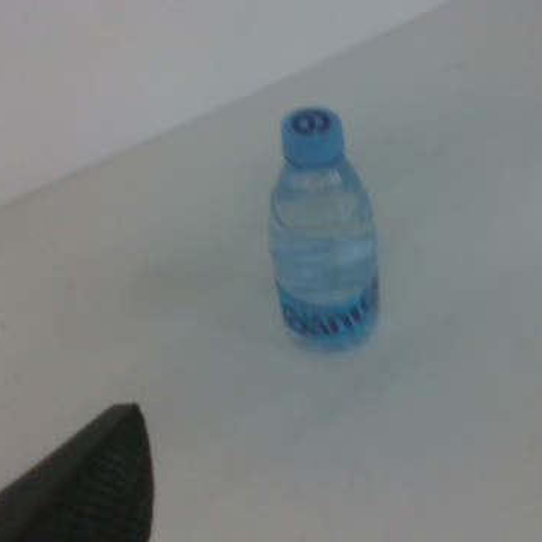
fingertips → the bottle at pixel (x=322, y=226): 22 centimeters
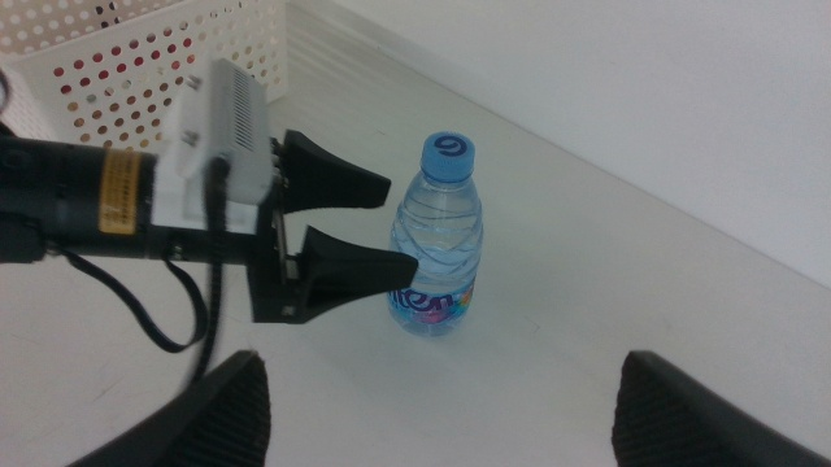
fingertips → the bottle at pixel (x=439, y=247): 24 centimeters
